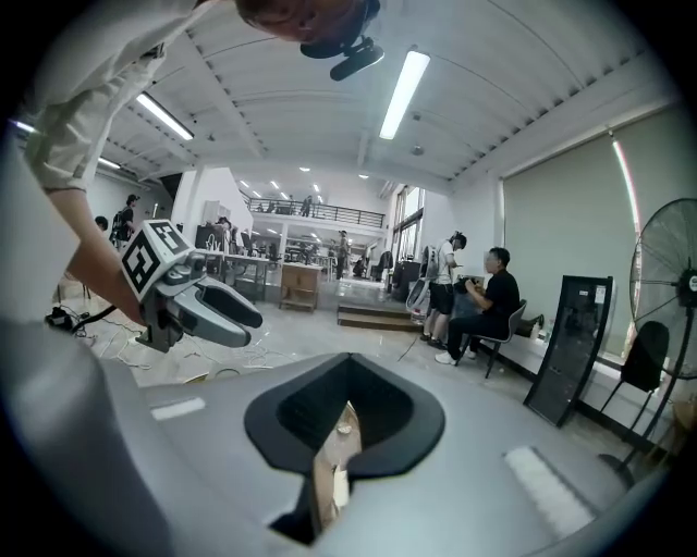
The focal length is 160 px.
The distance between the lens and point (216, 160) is 2.45 m.
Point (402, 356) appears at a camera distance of 1.65 m.
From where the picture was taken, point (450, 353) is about 1.50 m away.
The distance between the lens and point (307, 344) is 1.63 m.
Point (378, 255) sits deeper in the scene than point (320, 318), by 2.26 m.
